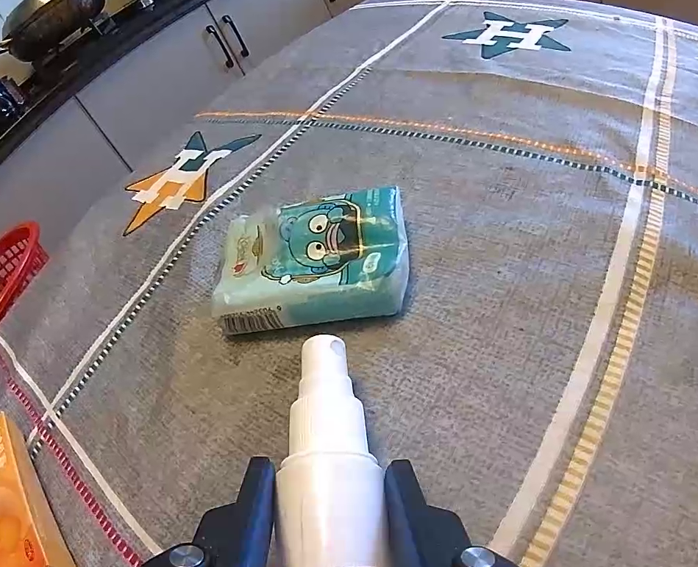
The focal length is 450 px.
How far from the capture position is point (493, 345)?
14.4 cm

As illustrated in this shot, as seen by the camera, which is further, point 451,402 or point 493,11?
point 493,11

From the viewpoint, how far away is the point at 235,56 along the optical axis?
1.020 m

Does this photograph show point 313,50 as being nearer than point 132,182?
No

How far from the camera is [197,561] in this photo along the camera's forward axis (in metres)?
0.065

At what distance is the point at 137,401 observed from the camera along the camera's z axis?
0.174 metres

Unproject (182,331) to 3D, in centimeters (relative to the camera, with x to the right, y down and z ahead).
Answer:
(-7.4, 2.0, 19.0)

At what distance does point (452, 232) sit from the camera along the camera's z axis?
18.2 cm

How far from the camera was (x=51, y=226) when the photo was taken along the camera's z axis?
2.548ft

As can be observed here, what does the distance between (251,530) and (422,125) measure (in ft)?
0.732

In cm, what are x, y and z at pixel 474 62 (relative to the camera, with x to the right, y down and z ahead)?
(8.8, -15.9, 28.3)

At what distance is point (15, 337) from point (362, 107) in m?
0.274

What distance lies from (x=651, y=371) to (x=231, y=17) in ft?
3.840

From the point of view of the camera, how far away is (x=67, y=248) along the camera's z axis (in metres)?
0.284

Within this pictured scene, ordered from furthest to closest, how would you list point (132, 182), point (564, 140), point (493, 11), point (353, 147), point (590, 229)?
point (493, 11) > point (132, 182) > point (353, 147) > point (564, 140) > point (590, 229)

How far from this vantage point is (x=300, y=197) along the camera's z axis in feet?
0.753

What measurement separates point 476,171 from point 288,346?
0.119m

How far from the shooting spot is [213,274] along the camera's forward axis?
0.207m

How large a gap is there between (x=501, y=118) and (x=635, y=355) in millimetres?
154

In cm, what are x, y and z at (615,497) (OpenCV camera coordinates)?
(7.6, 5.6, 10.0)

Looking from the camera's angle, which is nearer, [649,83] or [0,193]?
[649,83]

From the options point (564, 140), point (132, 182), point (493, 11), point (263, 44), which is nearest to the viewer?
point (564, 140)

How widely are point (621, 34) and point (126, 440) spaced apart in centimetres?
42.6
